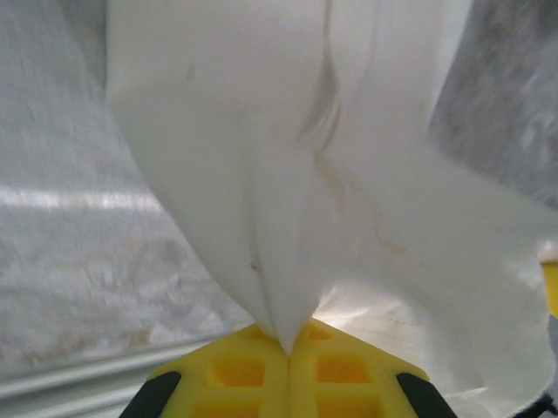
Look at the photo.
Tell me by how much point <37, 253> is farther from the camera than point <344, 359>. 4.0 inches.
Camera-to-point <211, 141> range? 7.1 inches.
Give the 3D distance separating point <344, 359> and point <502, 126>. 13.7 inches.
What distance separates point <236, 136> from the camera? 7.3 inches.
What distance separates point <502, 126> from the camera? 13.0 inches.
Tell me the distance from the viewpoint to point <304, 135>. 8.4 inches.
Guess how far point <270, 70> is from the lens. 7.4 inches.
